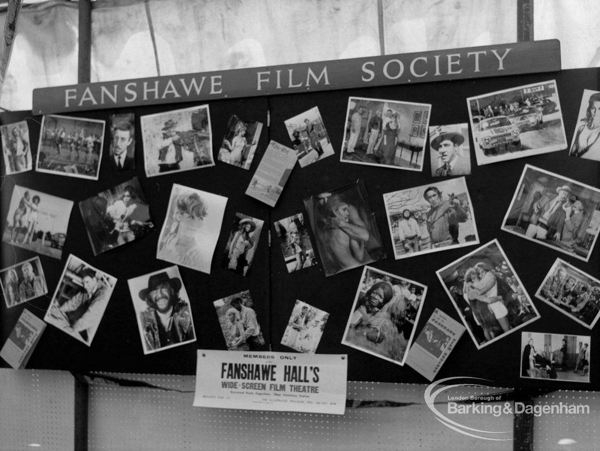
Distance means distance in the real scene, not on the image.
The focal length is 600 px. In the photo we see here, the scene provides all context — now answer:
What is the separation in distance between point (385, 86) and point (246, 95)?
1.37 ft

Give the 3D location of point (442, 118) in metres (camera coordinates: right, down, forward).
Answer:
(0.40, -0.30, 1.66)

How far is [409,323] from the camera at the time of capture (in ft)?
5.49

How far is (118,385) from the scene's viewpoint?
1938 millimetres

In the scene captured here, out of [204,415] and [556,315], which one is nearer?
[556,315]

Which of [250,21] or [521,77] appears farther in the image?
[250,21]

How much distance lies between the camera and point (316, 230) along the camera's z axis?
1.75m

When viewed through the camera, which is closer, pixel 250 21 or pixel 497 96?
pixel 497 96

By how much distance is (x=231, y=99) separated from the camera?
5.98 feet

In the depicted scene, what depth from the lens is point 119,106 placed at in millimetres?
1900

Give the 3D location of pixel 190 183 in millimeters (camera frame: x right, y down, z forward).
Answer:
(-337, -129, 1841)

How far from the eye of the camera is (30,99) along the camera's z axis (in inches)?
81.7

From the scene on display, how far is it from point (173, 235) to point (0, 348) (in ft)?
2.44

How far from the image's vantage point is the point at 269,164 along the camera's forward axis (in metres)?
1.78

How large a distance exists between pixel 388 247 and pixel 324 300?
0.79ft

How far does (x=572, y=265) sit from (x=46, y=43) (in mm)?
1813

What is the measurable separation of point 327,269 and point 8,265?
1095mm

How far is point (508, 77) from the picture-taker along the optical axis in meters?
1.62

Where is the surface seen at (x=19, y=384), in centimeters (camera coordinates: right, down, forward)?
(-95, 54, 203)

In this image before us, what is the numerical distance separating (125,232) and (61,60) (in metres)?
0.67

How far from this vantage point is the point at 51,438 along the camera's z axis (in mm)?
1986
